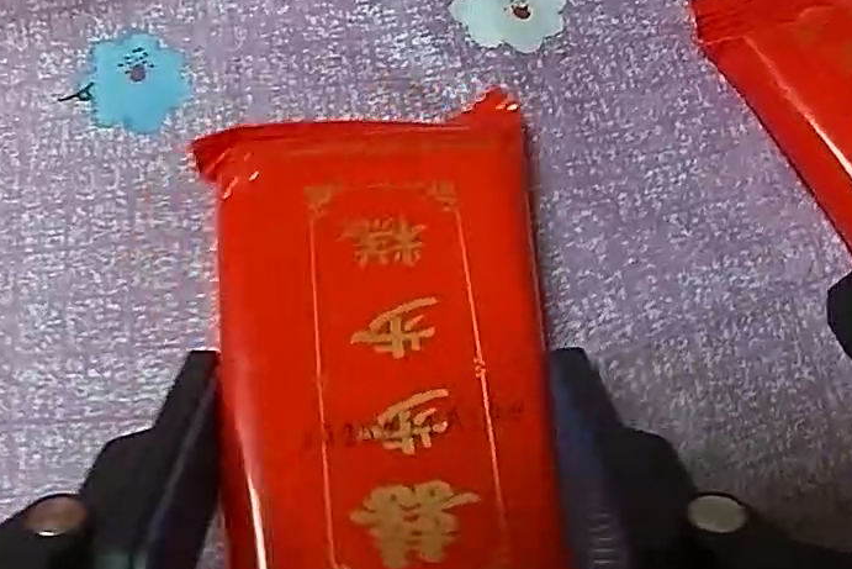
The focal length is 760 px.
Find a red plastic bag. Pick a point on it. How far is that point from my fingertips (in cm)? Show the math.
Where the fingertips would meet: pixel (382, 371), depth ~ 13.1 cm
Red plastic bag: pixel (391, 474), depth ~ 10.4 cm
Forward = object depth - fingertip depth = 10.4 - 13.1 = -2.7 cm
Right of the fingertips ~ 0.1 cm
Down from the fingertips ~ 0.9 cm
Total distance = sqrt(forward**2 + right**2 + down**2) = sqrt((-2.7)**2 + 0.1**2 + 0.9**2) = 2.8 cm
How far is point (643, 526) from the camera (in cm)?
7.6
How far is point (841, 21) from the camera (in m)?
0.150
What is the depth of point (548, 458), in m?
0.106
